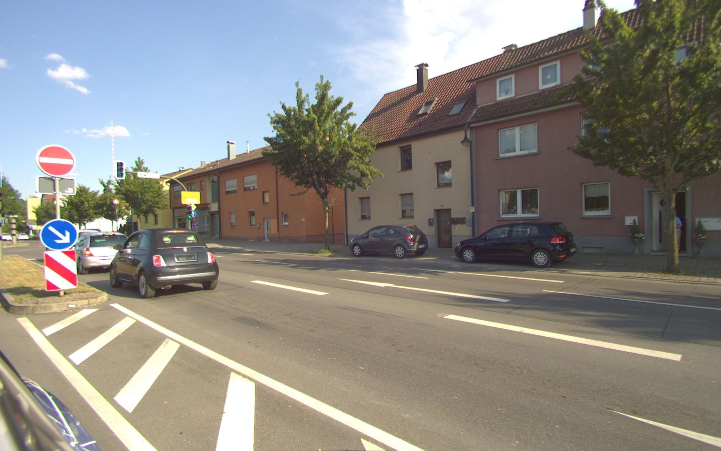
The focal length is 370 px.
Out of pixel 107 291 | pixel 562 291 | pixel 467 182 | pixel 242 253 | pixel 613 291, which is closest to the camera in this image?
pixel 613 291

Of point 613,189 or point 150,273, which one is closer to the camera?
point 150,273

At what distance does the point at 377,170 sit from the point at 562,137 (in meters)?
8.17

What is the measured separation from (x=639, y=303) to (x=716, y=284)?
13.0 ft

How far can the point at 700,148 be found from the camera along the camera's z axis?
33.5 feet

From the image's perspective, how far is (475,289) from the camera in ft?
28.5

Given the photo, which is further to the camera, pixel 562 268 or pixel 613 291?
pixel 562 268

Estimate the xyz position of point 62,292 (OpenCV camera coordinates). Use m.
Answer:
(-5.95, 1.35, 7.62)

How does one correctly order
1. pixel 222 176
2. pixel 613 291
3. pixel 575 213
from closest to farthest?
pixel 613 291 < pixel 575 213 < pixel 222 176

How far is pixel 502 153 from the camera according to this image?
56.8 ft

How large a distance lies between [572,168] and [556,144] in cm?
117

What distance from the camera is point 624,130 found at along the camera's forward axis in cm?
1050

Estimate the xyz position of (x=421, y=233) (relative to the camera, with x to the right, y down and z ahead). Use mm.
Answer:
(2965, 409, 16774)

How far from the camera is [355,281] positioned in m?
10.2

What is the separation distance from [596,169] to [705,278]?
20.4 ft

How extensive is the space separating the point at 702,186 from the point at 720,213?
990 millimetres

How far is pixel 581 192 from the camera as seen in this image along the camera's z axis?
1492 centimetres

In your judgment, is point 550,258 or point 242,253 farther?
point 242,253

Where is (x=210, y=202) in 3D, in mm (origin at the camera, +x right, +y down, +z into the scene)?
(-15155, -2280, 39446)

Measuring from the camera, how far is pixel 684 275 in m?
9.82

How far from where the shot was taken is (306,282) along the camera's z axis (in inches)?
402

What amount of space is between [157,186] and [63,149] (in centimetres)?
3729

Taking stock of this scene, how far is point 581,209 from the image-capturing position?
49.1ft
